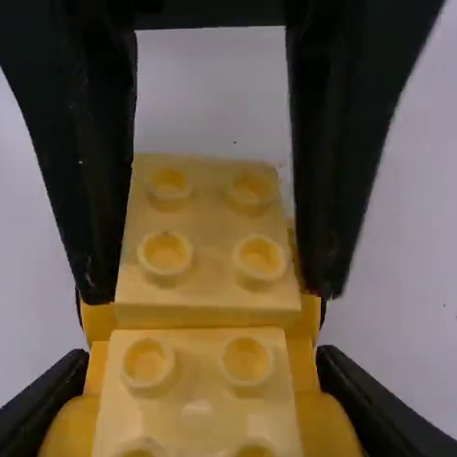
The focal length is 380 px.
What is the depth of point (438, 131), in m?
0.154
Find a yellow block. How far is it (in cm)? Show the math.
Pixel: (187, 392)
Opposite edges: (102, 392), (292, 392)
Span in pixels = 292 - 102 = 190 px
Real span: about 3.1 cm
Distance = focal length * real span / span in pixels = 380 * 3.1 / 190 = 6.2 cm
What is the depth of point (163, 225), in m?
0.074
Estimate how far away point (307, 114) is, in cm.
7.6
